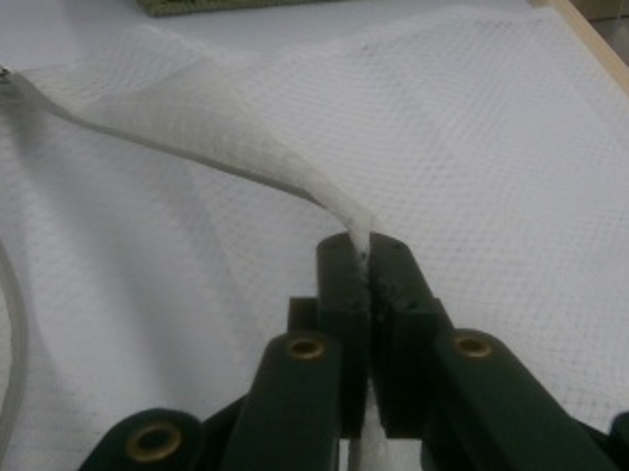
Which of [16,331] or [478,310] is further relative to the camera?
[478,310]

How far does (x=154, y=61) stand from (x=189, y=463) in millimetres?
243

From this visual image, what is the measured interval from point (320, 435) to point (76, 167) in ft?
0.637

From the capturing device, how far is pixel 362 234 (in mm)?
112

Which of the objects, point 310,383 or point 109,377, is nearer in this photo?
point 310,383

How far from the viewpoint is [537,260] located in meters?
0.257

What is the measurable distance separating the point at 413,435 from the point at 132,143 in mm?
187

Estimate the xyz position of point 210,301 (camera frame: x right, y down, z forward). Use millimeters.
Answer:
(-43, 28, 196)

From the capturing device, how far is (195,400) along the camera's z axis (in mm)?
177

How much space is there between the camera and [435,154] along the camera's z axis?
272 mm

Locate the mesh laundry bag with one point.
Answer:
[215, 132]

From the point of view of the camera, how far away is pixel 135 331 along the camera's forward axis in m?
0.183

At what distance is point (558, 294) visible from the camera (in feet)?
0.820

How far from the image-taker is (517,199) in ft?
0.900

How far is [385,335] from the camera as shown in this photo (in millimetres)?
79

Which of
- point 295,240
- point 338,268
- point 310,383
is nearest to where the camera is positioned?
point 310,383

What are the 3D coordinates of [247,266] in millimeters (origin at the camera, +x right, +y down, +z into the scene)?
(-30, 14, 208)

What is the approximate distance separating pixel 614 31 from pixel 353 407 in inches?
75.06
